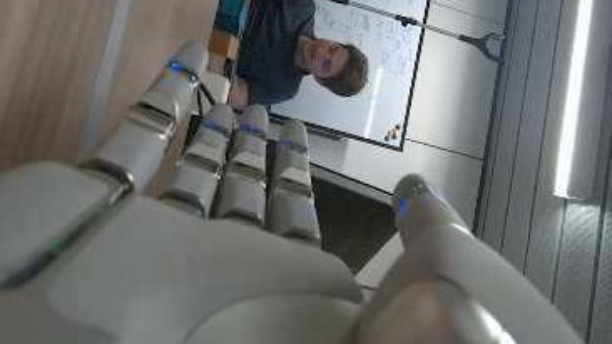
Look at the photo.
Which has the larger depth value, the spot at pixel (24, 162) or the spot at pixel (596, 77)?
the spot at pixel (596, 77)
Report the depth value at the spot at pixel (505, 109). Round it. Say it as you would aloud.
two hundred twenty-nine centimetres
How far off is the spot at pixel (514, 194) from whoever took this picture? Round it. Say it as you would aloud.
two hundred ten centimetres
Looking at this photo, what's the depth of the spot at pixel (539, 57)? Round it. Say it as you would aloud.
two hundred seven centimetres
